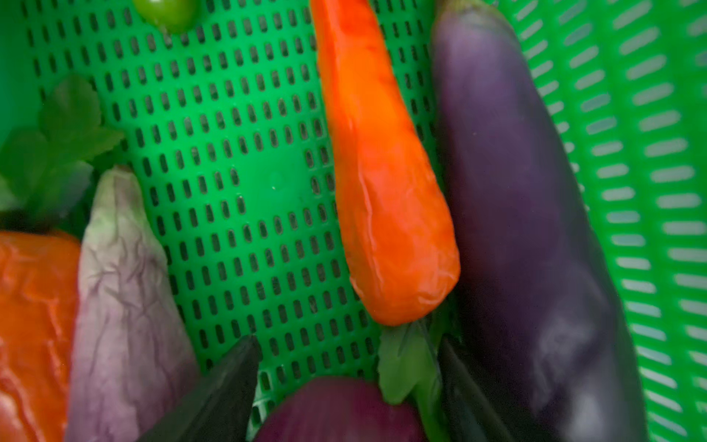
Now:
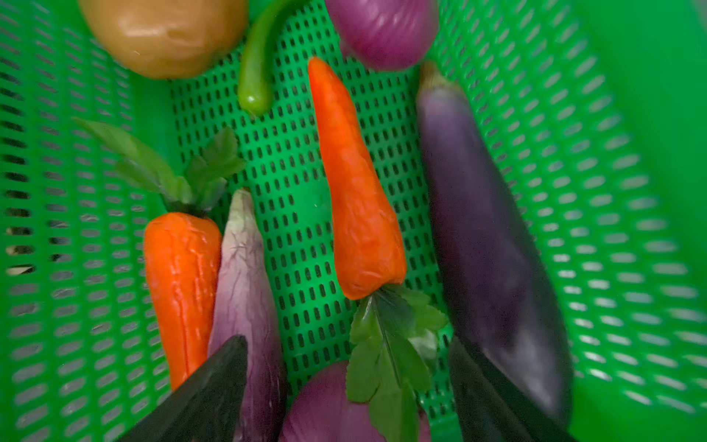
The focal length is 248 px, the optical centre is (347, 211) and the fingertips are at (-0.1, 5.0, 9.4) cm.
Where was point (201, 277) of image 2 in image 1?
[59, 338]
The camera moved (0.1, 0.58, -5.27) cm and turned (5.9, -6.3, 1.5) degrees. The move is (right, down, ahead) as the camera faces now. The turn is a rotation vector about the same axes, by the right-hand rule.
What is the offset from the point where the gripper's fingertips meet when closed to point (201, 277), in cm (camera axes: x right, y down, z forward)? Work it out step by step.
Match in image 1: (59, 338)
Lens distortion: small
Without the rotation = (59, 338) rotated by (-5.9, 6.3, -1.5) degrees = (106, 362)
Shift in x = 106 − 201 = -95 px
Pixels from centre = 106 − 347 = -241 px
Depth = (focal length × move right − pixels from centre × move ahead) ÷ shift = (248 × 0.1 − (-241) × (-5.27)) ÷ (-95) = (24.8 − 1270.07) ÷ (-95) = -1245.27 ÷ (-95) = 13.1 cm
Right of the camera ≈ -7.7 cm
Down from the camera ≈ 3.3 cm
Offset = (right, down, depth) − fingertips = (-7.7, 3.3, 13.1) − (-0.1, 5.0, 9.4) = (-7.6, -1.7, 3.7) cm
Between the fingers? no
